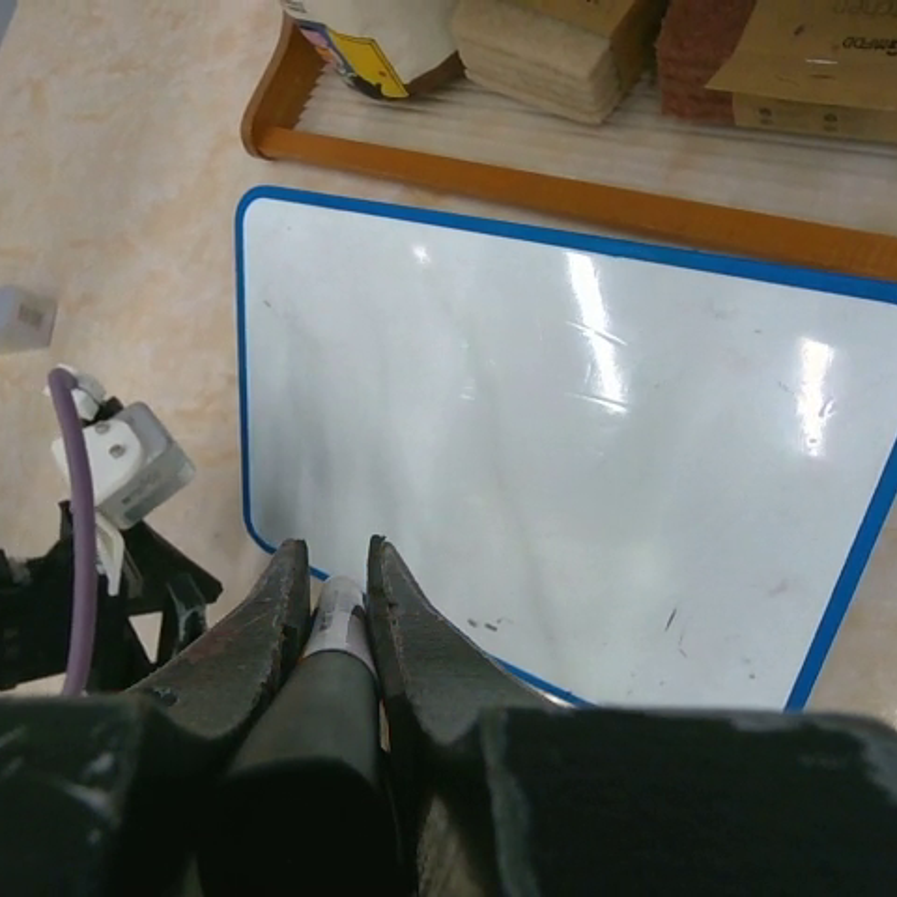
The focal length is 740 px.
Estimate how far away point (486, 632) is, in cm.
36.3
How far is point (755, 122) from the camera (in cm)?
37.3
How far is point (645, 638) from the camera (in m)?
0.31
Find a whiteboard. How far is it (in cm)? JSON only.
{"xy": [630, 456], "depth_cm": 29.0}
